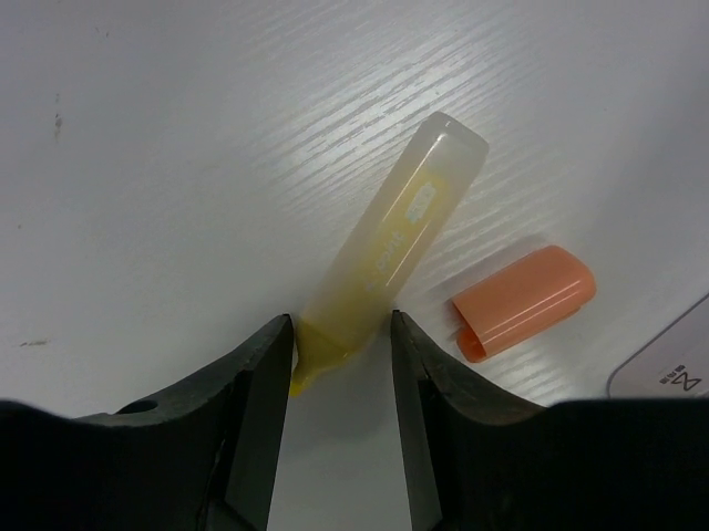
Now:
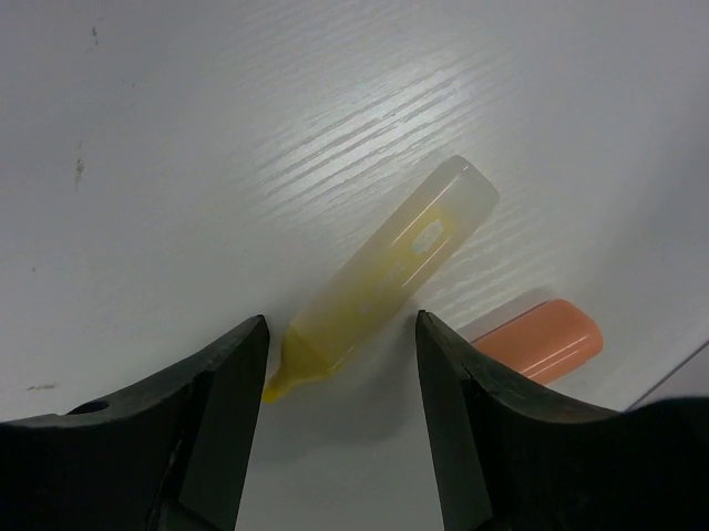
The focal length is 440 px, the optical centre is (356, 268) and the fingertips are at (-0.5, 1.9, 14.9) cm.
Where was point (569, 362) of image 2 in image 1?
[561, 308]
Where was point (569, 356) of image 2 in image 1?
[560, 302]
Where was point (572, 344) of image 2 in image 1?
[563, 290]
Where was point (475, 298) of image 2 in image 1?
[464, 247]
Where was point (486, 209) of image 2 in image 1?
[477, 163]
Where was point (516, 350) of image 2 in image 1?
[505, 298]
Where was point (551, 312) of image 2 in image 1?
[542, 259]
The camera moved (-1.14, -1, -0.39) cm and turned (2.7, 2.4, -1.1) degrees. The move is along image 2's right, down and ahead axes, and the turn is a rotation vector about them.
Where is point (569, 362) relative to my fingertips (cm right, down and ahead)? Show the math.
In image 1: (561, 308)
Lens distortion: small
Without the rotation = (561, 308) rotated by (-2.7, -2.4, 1.1) degrees = (539, 332)
Shift in x = 539 - 569 = -30 px
Pixels from centre = 539 - 356 = 183 px
Depth = (focal length * move right - pixels from centre * move ahead) / shift = (440 * (-1.14) - 183 * (-0.39)) / (-30) = (-501.6 - (-71.37)) / (-30) = -430.23 / (-30) = 14.3 cm
Right of the camera = (x - centre x) * depth / focal length = (569 - 356) * 14.3 / 440 = 6.9 cm
Down from the camera = (y - centre y) * depth / focal length = (362 - 268) * 14.3 / 440 = 3.1 cm
Offset = (right, down, depth) - fingertips = (6.9, 3.1, 14.3) - (-0.5, 1.9, 14.9) = (7.4, 1.2, -0.6) cm
Between the fingers? no
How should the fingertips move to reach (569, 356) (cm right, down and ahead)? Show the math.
In image 1: (560, 302)
Lens distortion: small
Without the rotation = (560, 302) rotated by (-2.7, -2.4, 1.1) degrees = (538, 326)
Shift in x = 538 - 569 = -31 px
Pixels from centre = 538 - 356 = 182 px
Depth = (focal length * move right - pixels from centre * move ahead) / shift = (440 * (-1.14) - 182 * (-0.39)) / (-31) = (-501.6 - (-70.98)) / (-31) = -430.62 / (-31) = 13.9 cm
Right of the camera = (x - centre x) * depth / focal length = (569 - 356) * 13.9 / 440 = 6.7 cm
Down from the camera = (y - centre y) * depth / focal length = (356 - 268) * 13.9 / 440 = 2.8 cm
Offset = (right, down, depth) - fingertips = (6.7, 2.8, 13.9) - (-0.5, 1.9, 14.9) = (7.2, 0.9, -1.0) cm
Between the fingers? no
